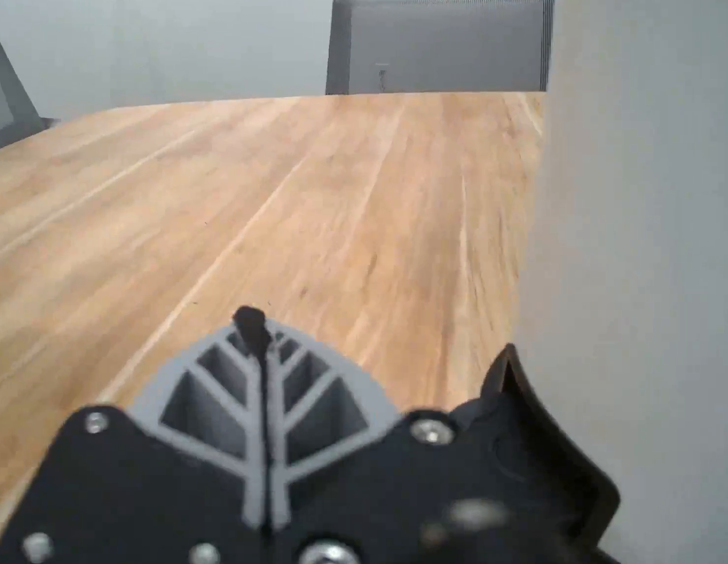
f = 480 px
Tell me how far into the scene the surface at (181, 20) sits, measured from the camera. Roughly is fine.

The z-distance from the camera to the surface at (181, 20) is 239 centimeters.

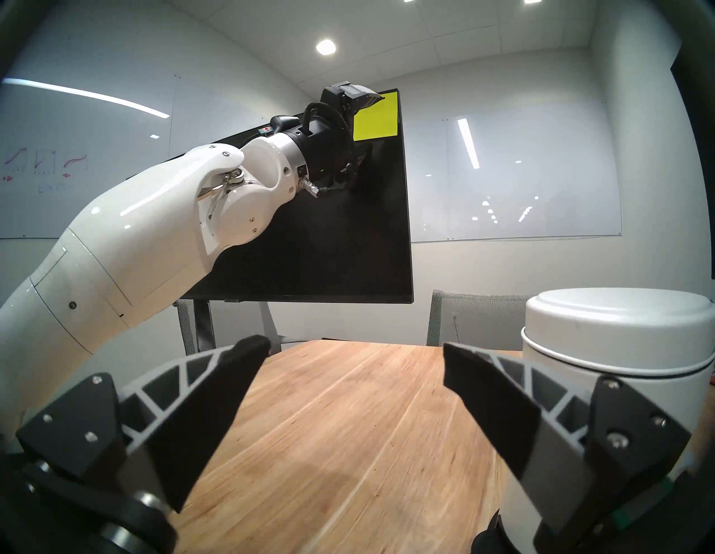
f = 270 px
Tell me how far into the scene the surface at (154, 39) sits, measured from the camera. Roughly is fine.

The z-distance from the camera to the surface at (154, 39) is 149 centimeters.

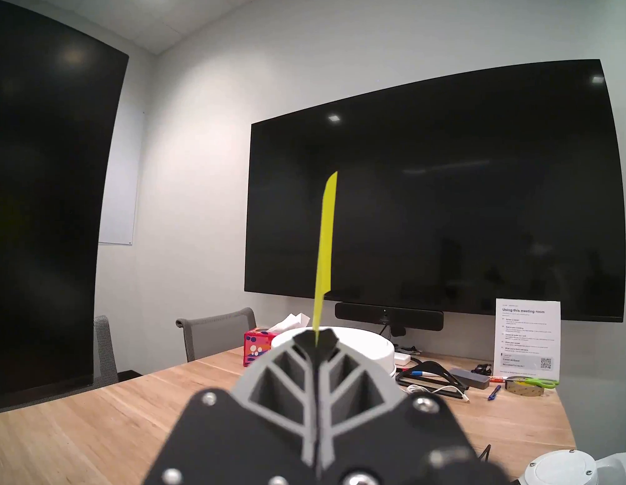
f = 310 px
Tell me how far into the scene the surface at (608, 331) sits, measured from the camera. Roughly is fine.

The z-distance from the camera to the surface at (608, 331) is 92 centimeters.

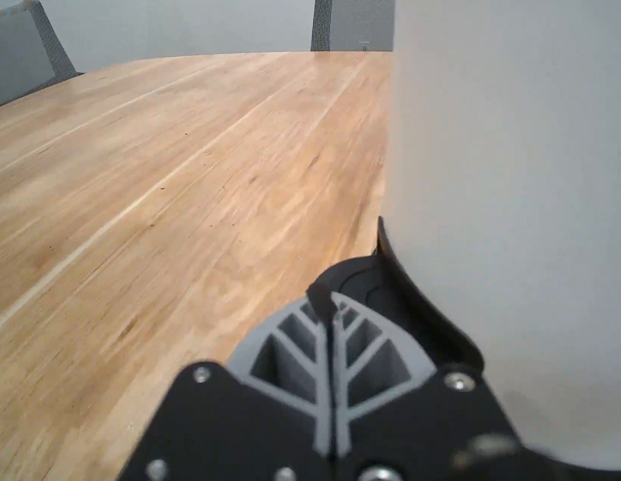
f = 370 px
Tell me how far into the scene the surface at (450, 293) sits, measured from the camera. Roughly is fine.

The z-distance from the camera to the surface at (450, 293) is 10 centimeters.

